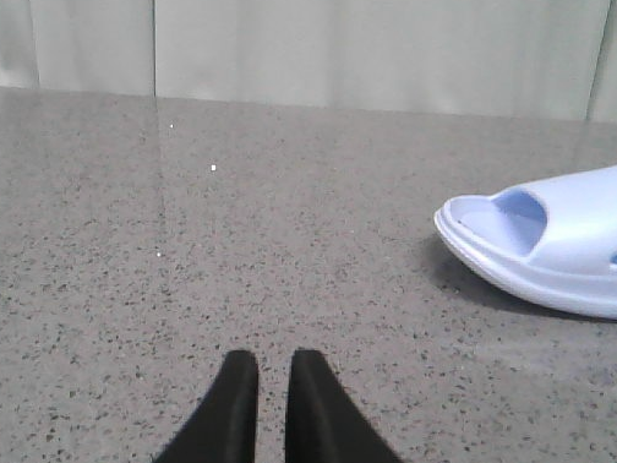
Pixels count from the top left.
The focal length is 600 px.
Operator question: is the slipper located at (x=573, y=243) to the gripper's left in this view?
no
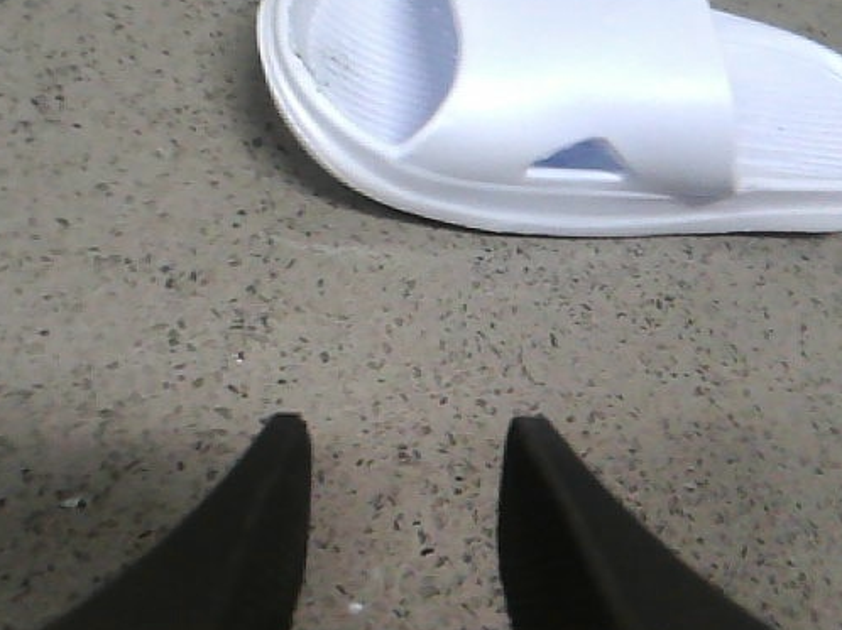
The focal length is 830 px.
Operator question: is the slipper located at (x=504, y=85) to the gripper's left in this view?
no
